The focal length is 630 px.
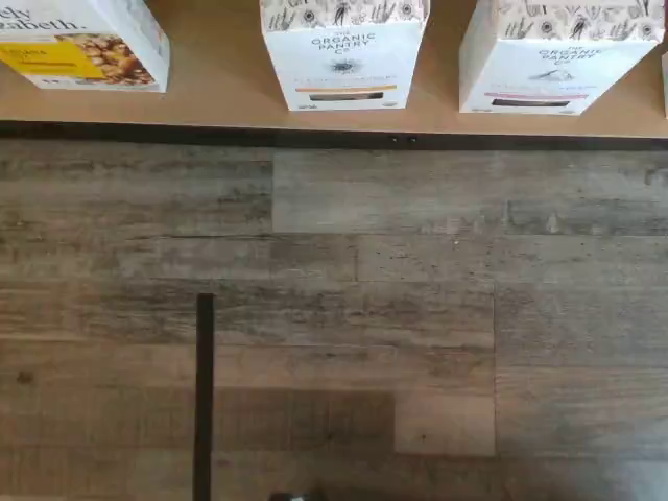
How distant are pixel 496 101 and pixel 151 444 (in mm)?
501

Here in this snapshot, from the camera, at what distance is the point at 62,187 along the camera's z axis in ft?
2.35

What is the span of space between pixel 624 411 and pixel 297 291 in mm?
371

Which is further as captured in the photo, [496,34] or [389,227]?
[389,227]

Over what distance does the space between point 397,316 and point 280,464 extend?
0.20 m

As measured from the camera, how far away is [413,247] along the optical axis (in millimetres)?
696

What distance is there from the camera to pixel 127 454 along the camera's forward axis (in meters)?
0.68

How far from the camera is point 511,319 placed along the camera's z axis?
0.68 m

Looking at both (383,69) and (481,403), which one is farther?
(481,403)

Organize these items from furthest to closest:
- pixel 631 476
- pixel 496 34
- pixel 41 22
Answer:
pixel 631 476 → pixel 41 22 → pixel 496 34

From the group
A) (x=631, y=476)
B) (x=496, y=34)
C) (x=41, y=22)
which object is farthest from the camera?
(x=631, y=476)

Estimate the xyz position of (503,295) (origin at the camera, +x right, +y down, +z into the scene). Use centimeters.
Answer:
(17.6, 3.7, 68.7)

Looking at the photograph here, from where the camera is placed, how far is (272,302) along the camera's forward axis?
69.5 centimetres

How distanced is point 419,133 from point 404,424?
308 millimetres

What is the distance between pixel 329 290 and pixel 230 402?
162 millimetres

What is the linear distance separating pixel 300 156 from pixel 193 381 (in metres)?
0.28

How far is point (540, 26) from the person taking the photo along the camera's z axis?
457 millimetres

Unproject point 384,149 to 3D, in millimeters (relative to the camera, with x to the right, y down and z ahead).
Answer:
(47, -126, 708)

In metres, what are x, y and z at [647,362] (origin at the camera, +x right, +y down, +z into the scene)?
(0.325, 0.107, 0.677)

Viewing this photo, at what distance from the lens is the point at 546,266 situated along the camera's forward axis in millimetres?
689

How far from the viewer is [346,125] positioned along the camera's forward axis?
2.104ft

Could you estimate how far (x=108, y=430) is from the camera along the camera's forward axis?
68.6cm

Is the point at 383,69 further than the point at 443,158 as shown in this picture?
No
